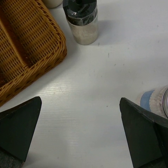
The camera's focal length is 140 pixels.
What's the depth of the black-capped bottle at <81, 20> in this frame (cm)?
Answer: 24.4 cm
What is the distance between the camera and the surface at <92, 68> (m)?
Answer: 0.332 m
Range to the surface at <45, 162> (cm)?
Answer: 31.5 cm
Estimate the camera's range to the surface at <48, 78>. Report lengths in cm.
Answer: 34.2 cm
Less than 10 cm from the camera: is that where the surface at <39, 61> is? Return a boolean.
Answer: false
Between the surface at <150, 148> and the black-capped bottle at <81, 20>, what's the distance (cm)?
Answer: 22.8 cm
